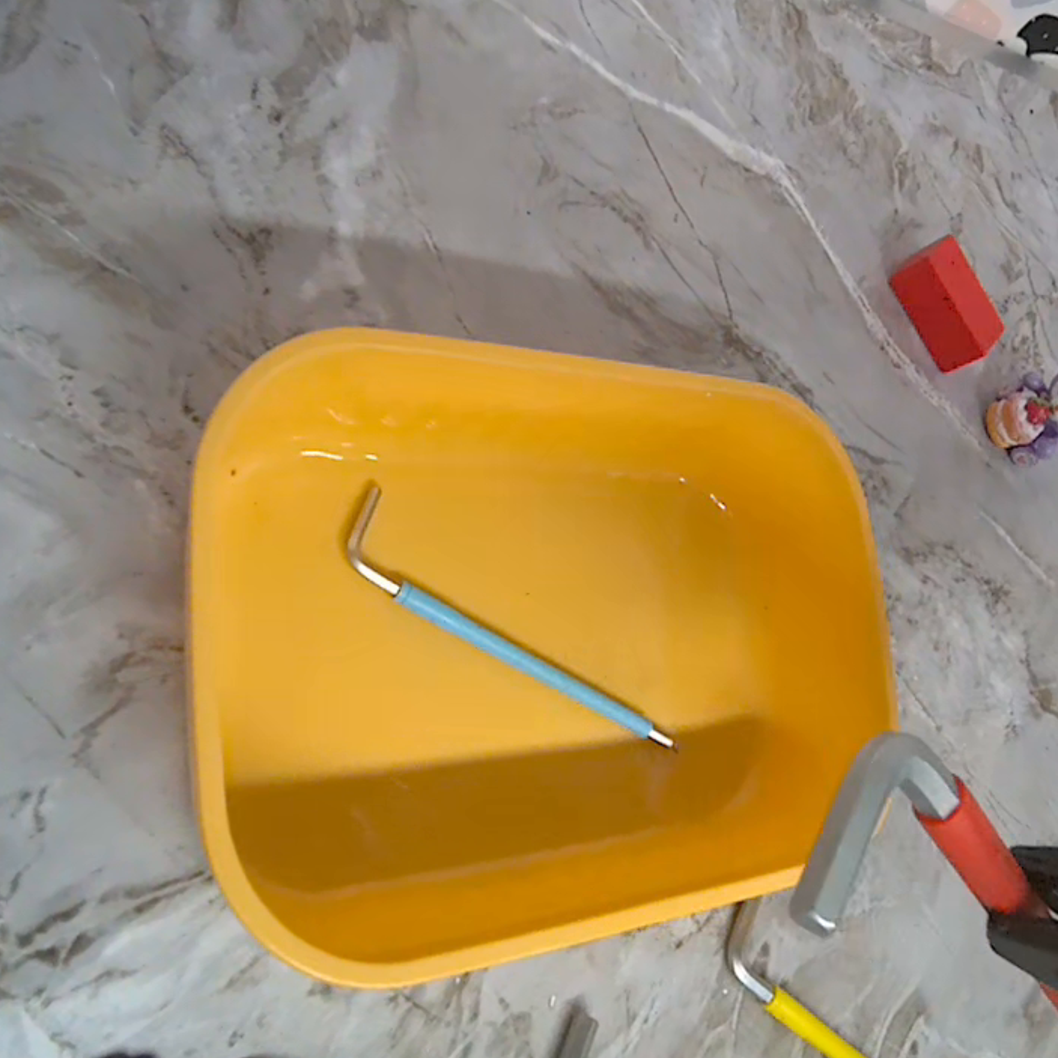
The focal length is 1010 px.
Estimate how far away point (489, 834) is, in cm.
33.5
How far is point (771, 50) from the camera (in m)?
0.510
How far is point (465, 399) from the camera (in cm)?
32.2
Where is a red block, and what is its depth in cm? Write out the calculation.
Pixel: (935, 286)
Edges: (918, 255), (979, 358)
Apparent size = √((979 - 918)² + (358 - 255)²) = 120 px
True size ≈ 5.9 cm
Distance = focal length · true size / apparent size = 1010 · 5.9 / 120 = 49.7 cm
